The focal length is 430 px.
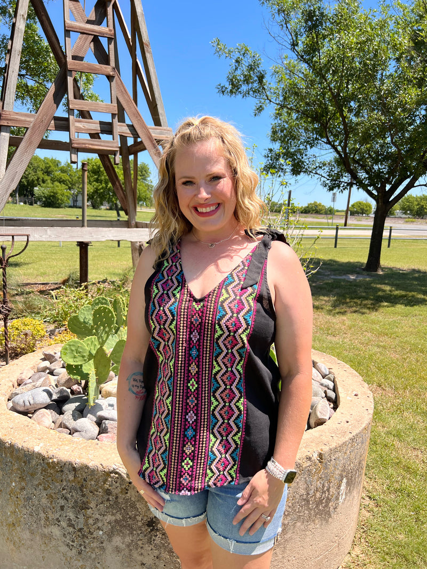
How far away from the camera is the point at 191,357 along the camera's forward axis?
4.52ft

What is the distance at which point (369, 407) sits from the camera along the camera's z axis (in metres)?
2.40

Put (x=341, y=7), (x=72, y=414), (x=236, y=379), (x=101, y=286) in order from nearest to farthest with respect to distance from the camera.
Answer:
(x=236, y=379) → (x=72, y=414) → (x=101, y=286) → (x=341, y=7)

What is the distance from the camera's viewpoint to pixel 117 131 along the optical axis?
5254 mm

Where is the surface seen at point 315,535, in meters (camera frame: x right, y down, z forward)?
(0.49, 1.20, 2.06)

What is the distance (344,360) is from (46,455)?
4.25 metres

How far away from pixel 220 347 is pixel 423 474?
2587 millimetres

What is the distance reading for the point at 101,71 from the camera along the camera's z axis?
5.20m

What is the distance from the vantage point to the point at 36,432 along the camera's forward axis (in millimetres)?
2021

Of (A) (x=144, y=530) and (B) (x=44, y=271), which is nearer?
(A) (x=144, y=530)

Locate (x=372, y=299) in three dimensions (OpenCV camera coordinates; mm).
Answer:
(3341, 313, 9023)

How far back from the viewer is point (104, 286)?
6715 millimetres

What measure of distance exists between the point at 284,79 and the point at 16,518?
11215 millimetres

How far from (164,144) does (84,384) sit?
6.29ft

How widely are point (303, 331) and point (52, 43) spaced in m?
6.80

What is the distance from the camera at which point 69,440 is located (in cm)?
198

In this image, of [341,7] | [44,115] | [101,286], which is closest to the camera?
[44,115]

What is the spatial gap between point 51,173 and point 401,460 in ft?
269

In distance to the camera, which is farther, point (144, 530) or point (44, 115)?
point (44, 115)

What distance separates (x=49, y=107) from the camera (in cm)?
506

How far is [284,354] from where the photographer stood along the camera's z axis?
140 cm

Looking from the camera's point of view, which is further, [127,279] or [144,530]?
[127,279]

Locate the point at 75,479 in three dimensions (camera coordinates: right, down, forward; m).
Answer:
(-0.58, 0.82, 1.82)
